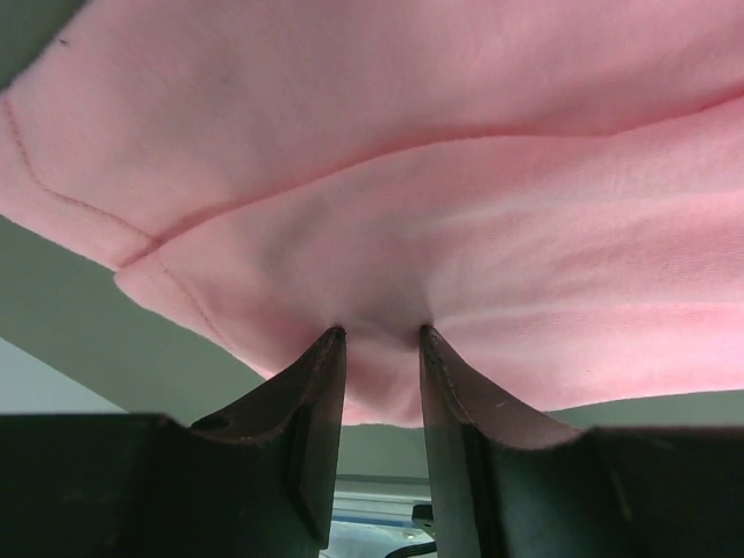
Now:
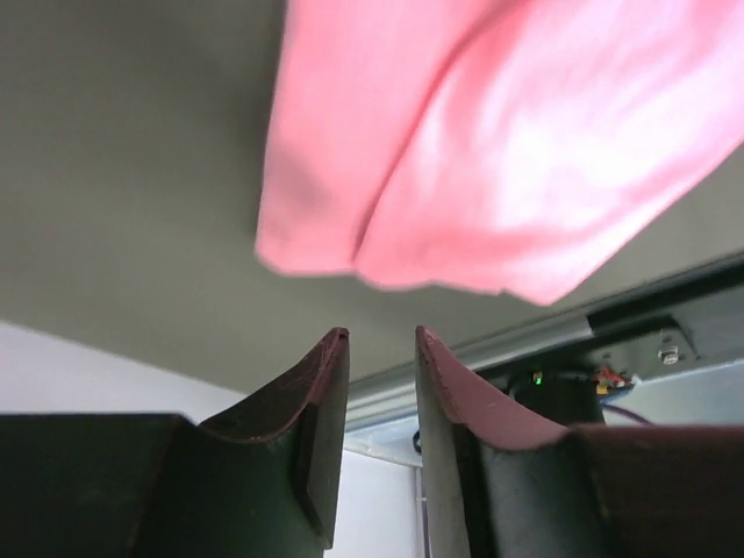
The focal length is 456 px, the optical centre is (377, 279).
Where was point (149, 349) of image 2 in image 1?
[90, 365]
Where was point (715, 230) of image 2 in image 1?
out of view
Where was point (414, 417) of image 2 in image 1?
[373, 526]
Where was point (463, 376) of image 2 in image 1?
on the gripper
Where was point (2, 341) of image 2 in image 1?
out of view
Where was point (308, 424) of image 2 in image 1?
on the gripper
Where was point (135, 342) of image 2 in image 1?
[76, 352]
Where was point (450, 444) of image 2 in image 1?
on the gripper
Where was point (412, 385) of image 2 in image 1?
[395, 498]
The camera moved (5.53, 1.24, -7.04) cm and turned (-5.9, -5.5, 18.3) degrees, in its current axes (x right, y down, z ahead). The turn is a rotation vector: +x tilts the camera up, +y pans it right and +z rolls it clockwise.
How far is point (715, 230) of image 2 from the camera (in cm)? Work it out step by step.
In image 1: out of view, so can't triangulate
Depth by eye: about 22.3 cm
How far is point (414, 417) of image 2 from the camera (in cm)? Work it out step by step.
In image 1: (373, 526)
Lens distortion: small
With the camera's turn undone = (373, 526) rotated by (5.9, 5.5, -18.3) degrees = (483, 454)
Parallax in x = 483 - 414 = 69 px
Pixels from centre = 483 - 377 = 106 px
Depth = (focal length * move right - pixels from centre * move ahead) / parallax = (456 * 5.53 - 106 * (-7.04)) / 69 = (2521.68 - (-746.24)) / 69 = 3267.92 / 69 = 47.4 cm
